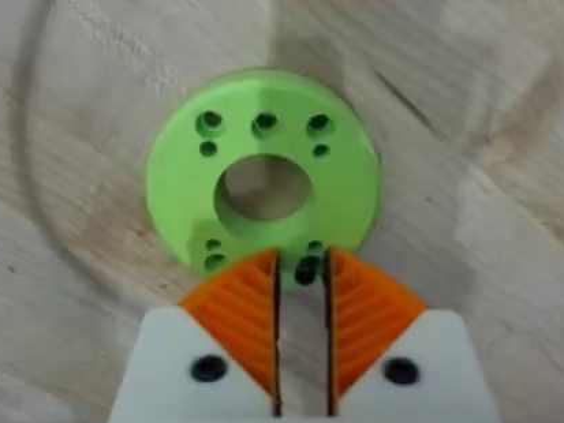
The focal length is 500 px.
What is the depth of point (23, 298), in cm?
23.0
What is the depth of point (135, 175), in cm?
20.1
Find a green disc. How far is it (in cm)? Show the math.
Location: (348, 163)
Endpoints: (147, 159), (379, 192)
Span in the image = √((379 − 147)² + (192 − 159)²) = 234 px
Actual span ≈ 8.5 cm
Distance from the camera = focal length × actual span / span in the image = 500 × 8.5 / 234 = 18.2 cm
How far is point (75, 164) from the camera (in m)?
0.20
